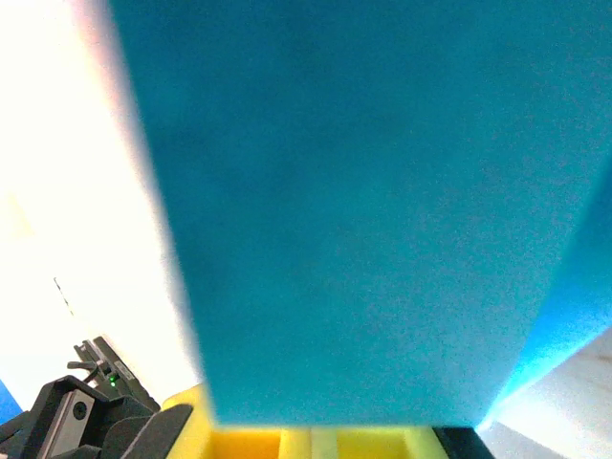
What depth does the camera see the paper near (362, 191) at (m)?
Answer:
0.052 meters
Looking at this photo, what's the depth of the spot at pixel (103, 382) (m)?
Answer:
0.409 meters
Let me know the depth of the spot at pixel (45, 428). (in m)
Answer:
0.123 meters
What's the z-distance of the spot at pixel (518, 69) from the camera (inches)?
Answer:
1.7 inches
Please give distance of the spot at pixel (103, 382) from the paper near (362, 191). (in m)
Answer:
0.458 meters
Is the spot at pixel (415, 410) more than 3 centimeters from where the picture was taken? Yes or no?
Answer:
yes
